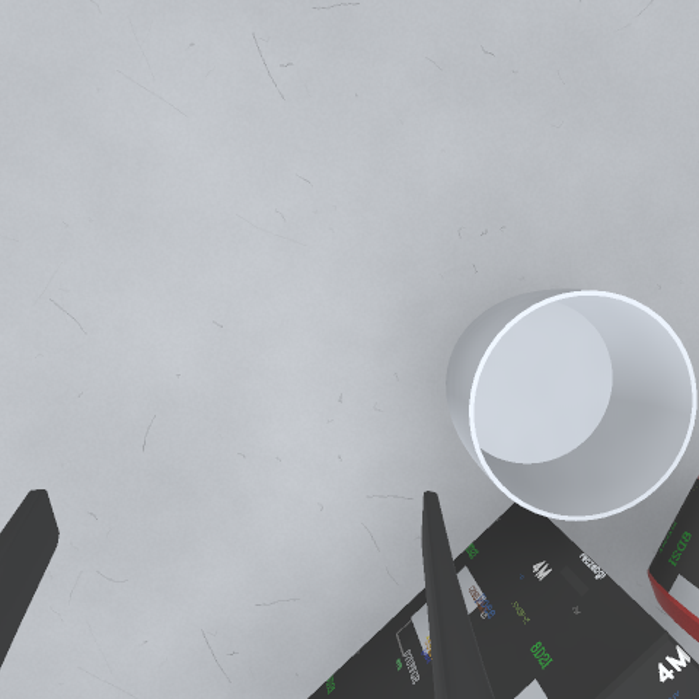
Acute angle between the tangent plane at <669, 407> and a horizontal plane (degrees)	89
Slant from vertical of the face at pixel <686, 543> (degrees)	9
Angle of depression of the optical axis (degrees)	81
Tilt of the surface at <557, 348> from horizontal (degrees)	0
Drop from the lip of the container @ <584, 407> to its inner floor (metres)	0.033
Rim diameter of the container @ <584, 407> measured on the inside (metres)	0.048
